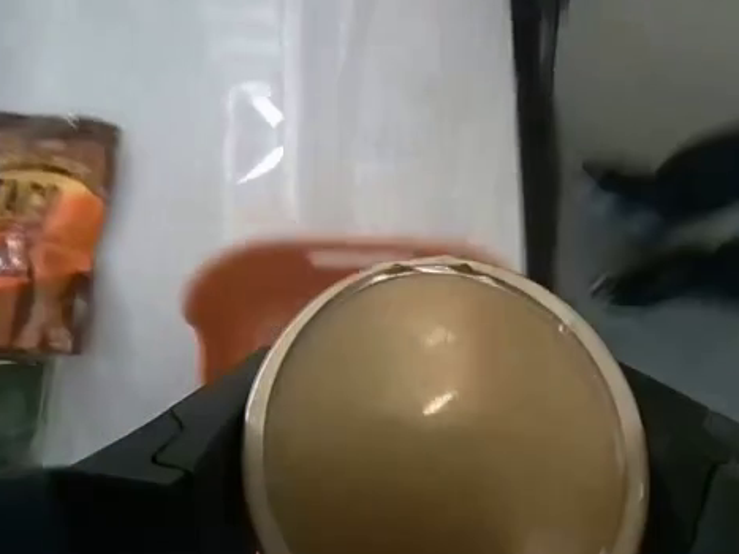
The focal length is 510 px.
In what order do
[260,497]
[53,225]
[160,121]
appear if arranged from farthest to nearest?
1. [160,121]
2. [53,225]
3. [260,497]

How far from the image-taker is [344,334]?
0.08 metres

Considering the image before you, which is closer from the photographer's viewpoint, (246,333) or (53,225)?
(246,333)

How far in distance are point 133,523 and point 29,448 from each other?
0.818ft

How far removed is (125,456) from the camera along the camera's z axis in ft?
0.20

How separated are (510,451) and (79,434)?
0.25 m

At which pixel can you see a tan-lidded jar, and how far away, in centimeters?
[443,410], 7.6 centimeters

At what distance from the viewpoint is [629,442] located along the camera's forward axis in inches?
2.90

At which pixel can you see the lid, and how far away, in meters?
[443,352], 0.080 meters

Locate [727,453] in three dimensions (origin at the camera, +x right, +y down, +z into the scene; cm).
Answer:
(4.5, 2.2, 6.3)

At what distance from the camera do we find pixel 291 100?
0.30 metres

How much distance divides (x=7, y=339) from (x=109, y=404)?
56 mm

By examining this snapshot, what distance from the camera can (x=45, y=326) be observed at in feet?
0.80

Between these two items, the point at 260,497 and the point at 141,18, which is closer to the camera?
the point at 260,497

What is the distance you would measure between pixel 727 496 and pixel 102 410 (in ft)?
0.89

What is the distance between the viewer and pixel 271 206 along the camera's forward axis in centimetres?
28.6

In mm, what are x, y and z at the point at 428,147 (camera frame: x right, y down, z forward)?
(35, -76, 305)

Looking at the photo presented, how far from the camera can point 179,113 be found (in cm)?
28.5

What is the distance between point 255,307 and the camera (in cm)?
22.7
